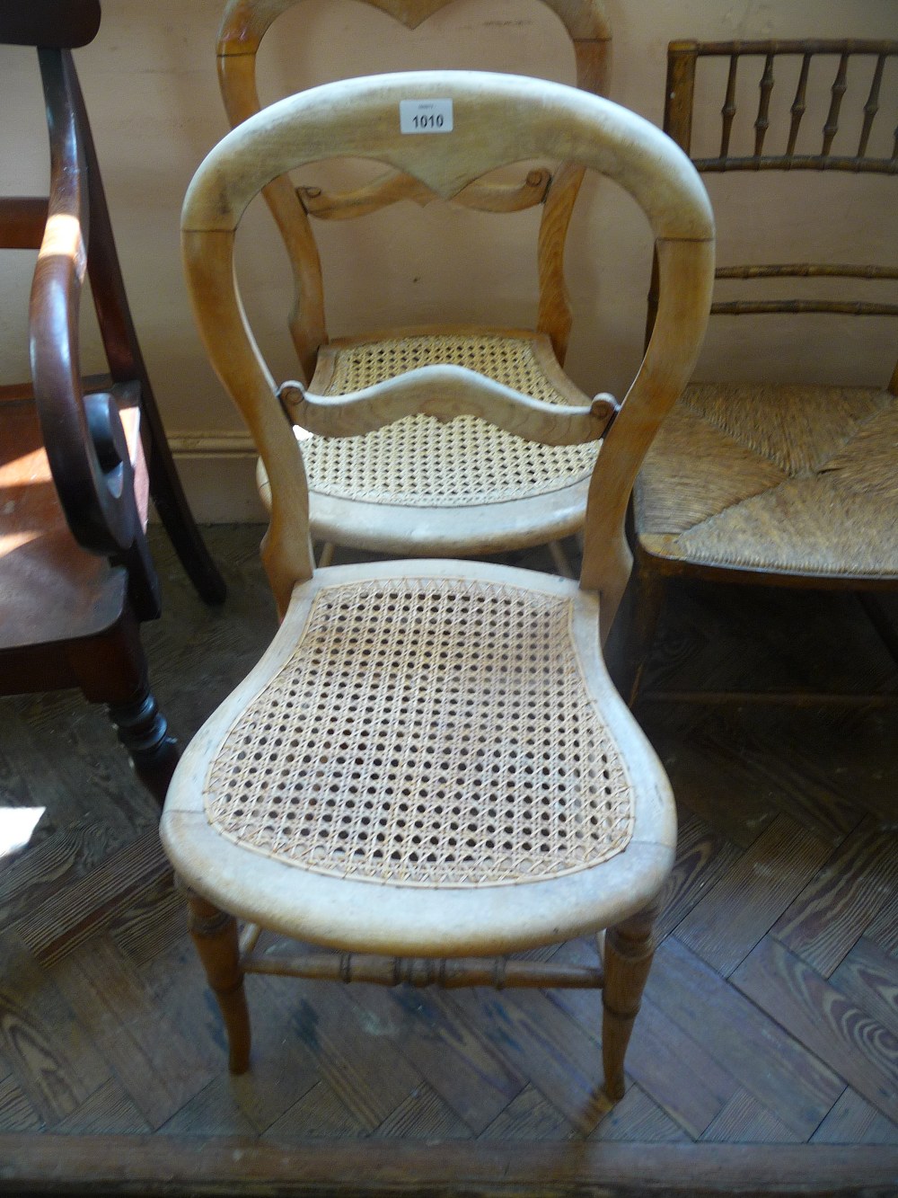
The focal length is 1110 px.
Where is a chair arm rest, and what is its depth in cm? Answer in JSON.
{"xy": [57, 348], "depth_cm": 84.4}
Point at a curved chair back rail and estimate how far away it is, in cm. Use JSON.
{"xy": [451, 168], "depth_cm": 76.8}
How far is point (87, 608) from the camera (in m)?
0.933
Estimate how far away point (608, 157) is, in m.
0.752
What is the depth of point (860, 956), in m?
1.153
